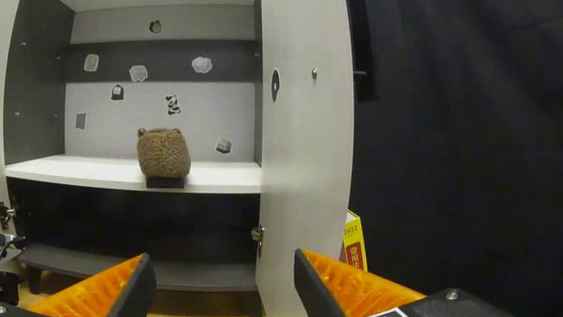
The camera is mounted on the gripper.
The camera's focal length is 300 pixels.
<question>The spot at (130, 182) is how far from the camera, in centimetres?</question>
<answer>40.4 cm</answer>
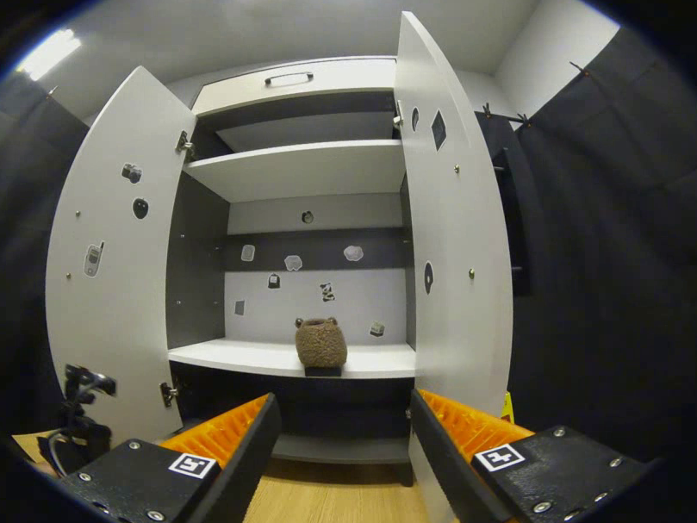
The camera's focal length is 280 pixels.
<question>The spot at (541, 117) is how far from the camera, in centimetres?</question>
<answer>79.1 cm</answer>
